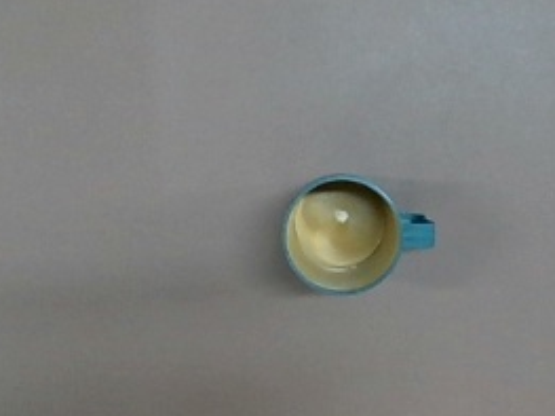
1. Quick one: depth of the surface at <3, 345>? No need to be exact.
27 inches
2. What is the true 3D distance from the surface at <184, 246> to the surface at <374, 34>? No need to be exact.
9 inches
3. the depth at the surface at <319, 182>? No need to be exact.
25 inches
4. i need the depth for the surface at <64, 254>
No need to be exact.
26 inches
